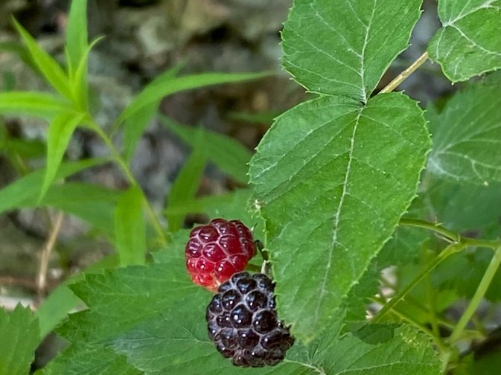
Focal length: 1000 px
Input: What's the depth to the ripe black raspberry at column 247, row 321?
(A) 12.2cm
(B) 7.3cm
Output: A
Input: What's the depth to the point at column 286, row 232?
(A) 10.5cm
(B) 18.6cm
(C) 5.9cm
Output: A
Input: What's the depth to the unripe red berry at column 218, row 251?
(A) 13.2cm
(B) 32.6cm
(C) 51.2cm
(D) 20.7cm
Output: A
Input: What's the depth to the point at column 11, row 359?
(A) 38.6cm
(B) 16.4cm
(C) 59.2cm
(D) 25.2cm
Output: B
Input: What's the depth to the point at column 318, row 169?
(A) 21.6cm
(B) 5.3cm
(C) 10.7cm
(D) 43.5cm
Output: C
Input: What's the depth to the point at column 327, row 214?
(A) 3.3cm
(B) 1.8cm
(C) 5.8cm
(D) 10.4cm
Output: D
